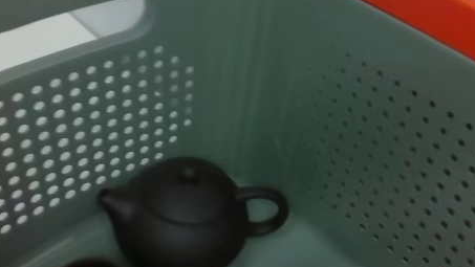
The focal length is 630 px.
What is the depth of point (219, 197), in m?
0.36
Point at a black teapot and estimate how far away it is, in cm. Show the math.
Position in the image: (179, 215)
Opposite edges: (122, 250), (247, 187)
Size in pixels = √((247 − 122)² + (250 − 187)²) = 140 px
Physical size ≈ 8.2 cm
Distance = focal length × physical size ÷ size in pixels = 630 × 8.2 ÷ 140 = 36.9 cm
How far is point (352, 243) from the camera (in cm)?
39.0
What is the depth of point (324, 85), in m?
0.35
